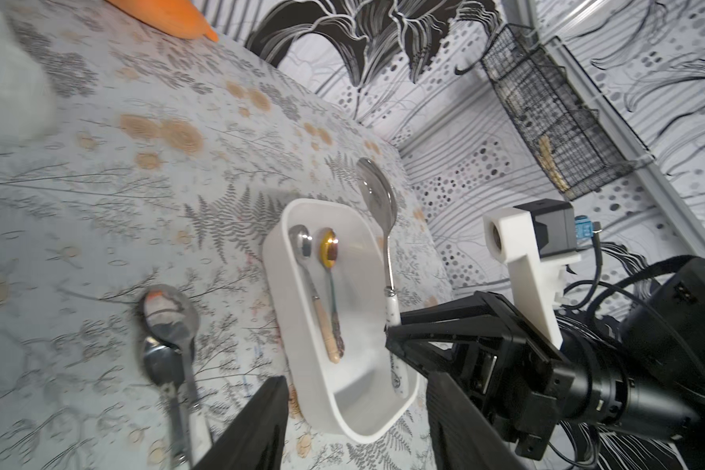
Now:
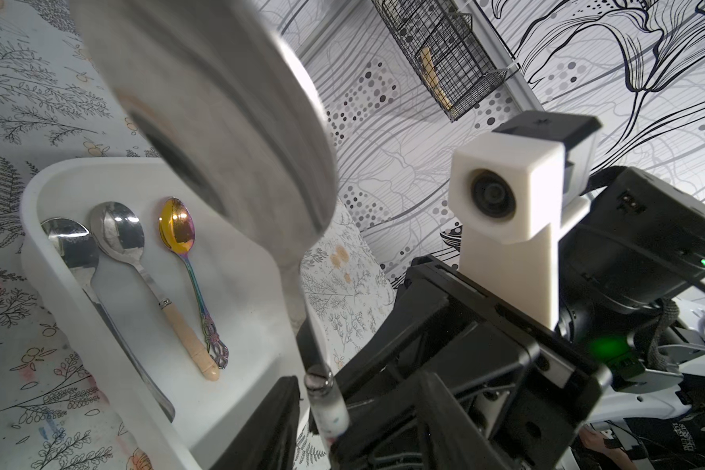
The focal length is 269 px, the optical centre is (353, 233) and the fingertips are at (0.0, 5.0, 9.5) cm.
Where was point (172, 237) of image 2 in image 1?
[325, 255]
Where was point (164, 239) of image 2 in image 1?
[321, 255]
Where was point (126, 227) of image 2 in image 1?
[305, 242]
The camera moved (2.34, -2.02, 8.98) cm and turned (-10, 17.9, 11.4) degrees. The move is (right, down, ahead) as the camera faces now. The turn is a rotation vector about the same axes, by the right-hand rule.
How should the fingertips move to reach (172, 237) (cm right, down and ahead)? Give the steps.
Same point in image 1: (325, 255)
Lens distortion: small
Without the rotation = (325, 255) rotated by (10, -17.9, -11.4) degrees = (235, 222)
Shift in x = 235 - 172 = 63 px
Pixels from centre = 235 - 353 = -118 px
Depth = (focal length × move right - pixels from centre × move ahead) / shift = (269 × 2.34 - (-118) × 8.98) / 63 = (629.46 - (-1059.64)) / 63 = 1689.1 / 63 = 26.8 cm
Right of the camera = (x - centre x) × depth / focal length = (172 - 353) × 26.8 / 269 = -18.0 cm
Down from the camera = (y - centre y) × depth / focal length = (237 - 233) × 26.8 / 269 = 0.4 cm
From the fingertips = (right, down, depth) - fingertips = (-18.0, 0.4, 26.8) - (0.0, 5.0, 9.5) = (-18.0, -4.6, 17.3) cm
Would the fingertips close on that exact spot? no
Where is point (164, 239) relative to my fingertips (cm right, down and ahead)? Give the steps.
Same point in image 1: (321, 255)
Lens distortion: small
Without the rotation = (321, 255) rotated by (10, -17.9, -11.4) degrees = (231, 223)
Shift in x = 231 - 164 = 67 px
Pixels from centre = 231 - 353 = -122 px
Depth = (focal length × move right - pixels from centre × move ahead) / shift = (269 × 2.34 - (-122) × 8.98) / 67 = (629.46 - (-1095.56)) / 67 = 1725.02 / 67 = 25.7 cm
Right of the camera = (x - centre x) × depth / focal length = (164 - 353) × 25.7 / 269 = -18.1 cm
Down from the camera = (y - centre y) × depth / focal length = (239 - 233) × 25.7 / 269 = 0.6 cm
From the fingertips = (right, down, depth) - fingertips = (-18.1, 0.6, 25.7) - (0.0, 5.0, 9.5) = (-18.1, -4.4, 16.2) cm
Would the fingertips close on that exact spot? no
